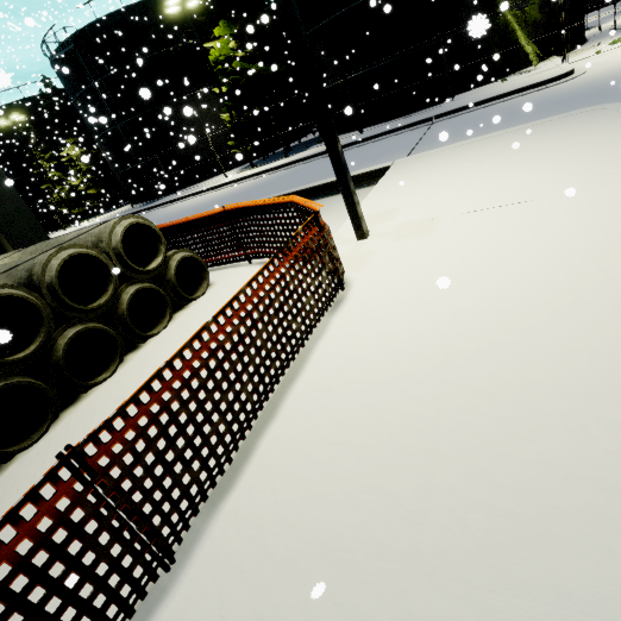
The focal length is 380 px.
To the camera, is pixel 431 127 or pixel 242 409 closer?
pixel 242 409

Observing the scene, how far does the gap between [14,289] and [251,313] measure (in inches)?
137

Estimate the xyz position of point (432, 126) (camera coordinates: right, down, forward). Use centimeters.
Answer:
(513, -771, 1527)

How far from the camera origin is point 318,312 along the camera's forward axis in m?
4.36

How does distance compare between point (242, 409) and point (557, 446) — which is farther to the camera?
point (242, 409)

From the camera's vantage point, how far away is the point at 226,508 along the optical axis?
110 inches

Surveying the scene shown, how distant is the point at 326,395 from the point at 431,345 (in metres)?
1.04

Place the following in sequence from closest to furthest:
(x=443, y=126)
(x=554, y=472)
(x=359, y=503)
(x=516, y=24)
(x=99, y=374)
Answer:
(x=554, y=472), (x=359, y=503), (x=99, y=374), (x=443, y=126), (x=516, y=24)

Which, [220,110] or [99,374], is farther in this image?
[220,110]

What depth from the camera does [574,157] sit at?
19.7ft

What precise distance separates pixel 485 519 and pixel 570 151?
22.2 feet

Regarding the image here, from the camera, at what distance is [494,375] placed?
288 centimetres

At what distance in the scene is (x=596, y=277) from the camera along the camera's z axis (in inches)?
132

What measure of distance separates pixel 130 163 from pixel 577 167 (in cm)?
3354

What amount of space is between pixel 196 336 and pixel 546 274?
10.9ft

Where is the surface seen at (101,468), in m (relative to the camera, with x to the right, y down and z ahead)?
(-1.16, 0.88, 2.25)

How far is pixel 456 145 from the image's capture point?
9.59 meters

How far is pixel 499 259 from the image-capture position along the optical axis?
4181 millimetres

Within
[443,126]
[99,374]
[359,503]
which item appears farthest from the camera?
[443,126]

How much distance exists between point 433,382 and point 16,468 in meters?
4.72

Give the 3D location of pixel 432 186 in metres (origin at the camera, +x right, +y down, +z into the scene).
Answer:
(2.47, -2.52, 7.43)

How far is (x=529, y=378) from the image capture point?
2.71 metres

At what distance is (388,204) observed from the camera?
7.49 meters
